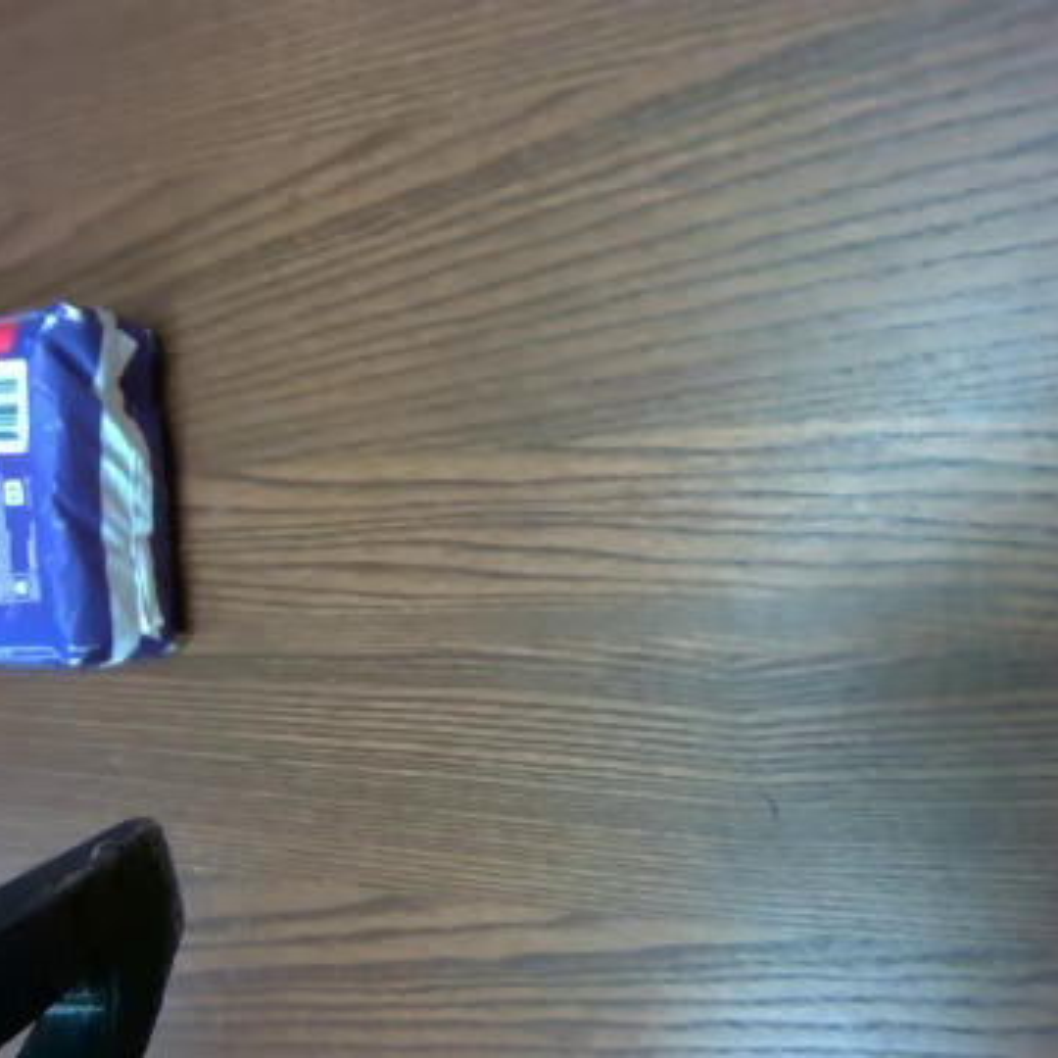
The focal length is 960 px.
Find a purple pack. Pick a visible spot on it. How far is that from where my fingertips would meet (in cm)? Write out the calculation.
Where the fingertips would meet: pixel (629, 874), depth ≈ 9.5 cm
Purple pack: pixel (10, 562), depth ≈ 34.4 cm
Forward = object depth − fingertip depth = 34.4 − 9.5 = 24.9 cm
Right of the fingertips ≈ -22.6 cm
Down from the fingertips ≈ -2.1 cm
Straight-line distance = √(forward² + right² + down²) = √(24.9² + (-22.6)² + (-2.1)²) = 33.7 cm
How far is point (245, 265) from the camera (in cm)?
37.1
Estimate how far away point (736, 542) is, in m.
0.309
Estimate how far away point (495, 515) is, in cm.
33.7
